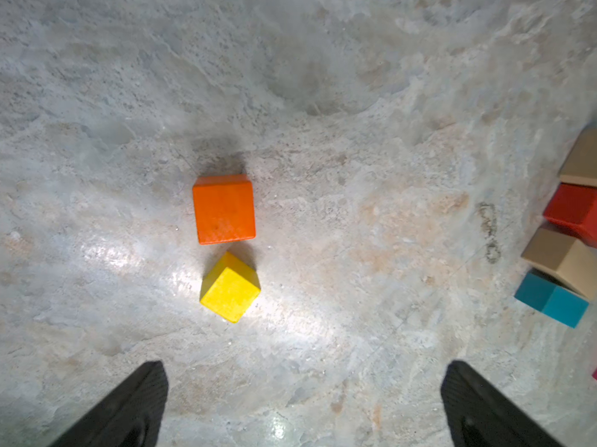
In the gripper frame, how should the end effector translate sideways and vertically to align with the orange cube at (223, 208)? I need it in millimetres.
39 mm to the left; 25 mm up.
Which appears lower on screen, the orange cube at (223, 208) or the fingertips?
The fingertips.
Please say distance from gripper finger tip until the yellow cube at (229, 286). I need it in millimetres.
Around 77 mm.
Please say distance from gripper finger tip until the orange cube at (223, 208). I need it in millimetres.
Around 81 mm.
